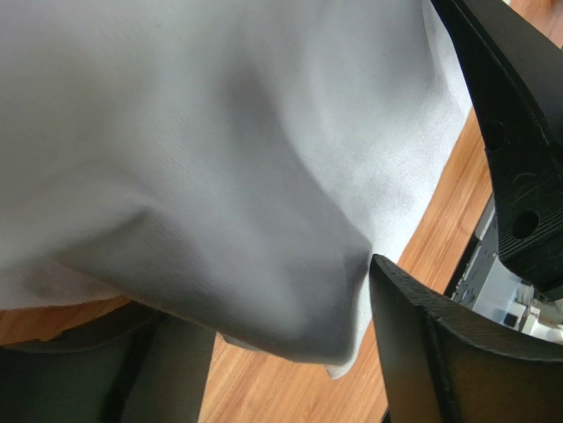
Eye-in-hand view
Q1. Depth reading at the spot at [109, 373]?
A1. 59mm

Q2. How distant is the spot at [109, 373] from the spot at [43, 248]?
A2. 42mm

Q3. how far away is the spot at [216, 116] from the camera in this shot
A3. 105mm

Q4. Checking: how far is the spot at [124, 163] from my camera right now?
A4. 91mm

